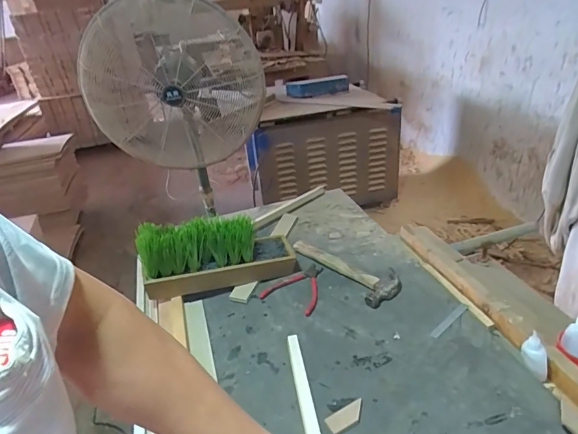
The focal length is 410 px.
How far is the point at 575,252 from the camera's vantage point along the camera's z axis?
4.508 ft

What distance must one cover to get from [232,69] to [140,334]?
2.612 m

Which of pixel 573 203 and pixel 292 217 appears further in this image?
pixel 573 203

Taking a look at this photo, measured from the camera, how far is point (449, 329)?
70.6cm

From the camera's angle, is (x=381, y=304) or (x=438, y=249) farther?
(x=438, y=249)

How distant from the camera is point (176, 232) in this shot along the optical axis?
0.740 meters

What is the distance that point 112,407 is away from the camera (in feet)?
1.228

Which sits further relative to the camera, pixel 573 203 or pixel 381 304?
pixel 573 203

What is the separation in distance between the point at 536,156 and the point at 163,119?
2090 mm

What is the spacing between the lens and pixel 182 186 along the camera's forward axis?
1.570m

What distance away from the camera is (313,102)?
8.010 feet

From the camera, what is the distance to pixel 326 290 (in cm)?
80.5

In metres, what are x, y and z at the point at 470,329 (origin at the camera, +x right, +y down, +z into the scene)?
(0.316, 0.195, 0.709)

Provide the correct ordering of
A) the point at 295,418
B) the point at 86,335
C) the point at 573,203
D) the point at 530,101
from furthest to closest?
the point at 530,101 → the point at 573,203 → the point at 295,418 → the point at 86,335

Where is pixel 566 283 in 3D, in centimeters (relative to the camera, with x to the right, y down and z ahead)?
(99.3, 23.8, 145.8)

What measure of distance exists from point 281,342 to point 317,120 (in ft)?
6.356

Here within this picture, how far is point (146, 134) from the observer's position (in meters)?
1.380

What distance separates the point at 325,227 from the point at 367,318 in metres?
0.359

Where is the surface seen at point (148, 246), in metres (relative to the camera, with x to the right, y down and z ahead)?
(-0.253, 0.053, 0.734)

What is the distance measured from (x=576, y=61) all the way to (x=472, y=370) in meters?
1.982

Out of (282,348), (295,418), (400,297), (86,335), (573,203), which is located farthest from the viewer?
(573,203)

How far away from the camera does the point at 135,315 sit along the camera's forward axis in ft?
1.271

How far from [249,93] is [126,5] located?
4.352 feet
